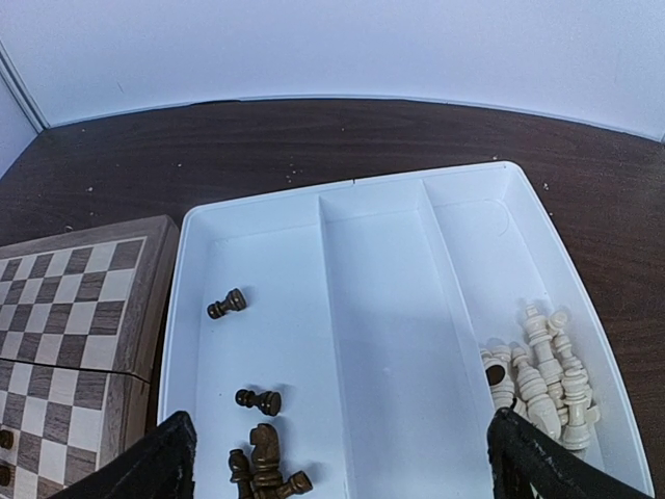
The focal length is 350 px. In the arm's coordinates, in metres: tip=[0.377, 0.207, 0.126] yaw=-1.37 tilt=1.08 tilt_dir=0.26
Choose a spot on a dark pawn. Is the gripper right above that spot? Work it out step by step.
Dark pawn: at (268, 402)
Going straight down, the gripper lands at: (367, 458)
Error right in the image ≈ -0.058 m
Error up in the image ≈ 0.033 m
Image right, in the arm's axes = (cos(yaw), sin(yaw)) = (cos(-1.37), sin(-1.37)) = (0.199, -0.980)
Image up, in the arm's axes = (-sin(yaw), cos(yaw)) = (0.980, 0.199)
Move = error right · image right + error up · image up = -0.058 · (0.199, -0.980) + 0.033 · (0.980, 0.199) = (0.021, 0.063) m
New position = tip + move = (0.377, 0.207) + (0.021, 0.063) = (0.398, 0.270) m
Length of the move = √(0.021² + 0.063²) = 0.066 m
Lined up (within 0.02 m)? 0.066 ≥ 0.02, so no
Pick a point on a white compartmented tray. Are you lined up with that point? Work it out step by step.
White compartmented tray: at (377, 281)
Going straight down, the gripper lands at: (367, 458)
Error right in the image ≈ 0.012 m
Error up in the image ≈ 0.121 m
Image right, in the arm's axes = (cos(yaw), sin(yaw)) = (cos(-1.37), sin(-1.37)) = (0.199, -0.980)
Image up, in the arm's axes = (-sin(yaw), cos(yaw)) = (0.980, 0.199)
Move = error right · image right + error up · image up = 0.012 · (0.199, -0.980) + 0.121 · (0.980, 0.199) = (0.121, 0.012) m
New position = tip + move = (0.377, 0.207) + (0.121, 0.012) = (0.498, 0.219) m
Length of the move = √(0.121² + 0.012²) = 0.122 m
Lined up (within 0.02 m)? 0.122 ≥ 0.02, so no
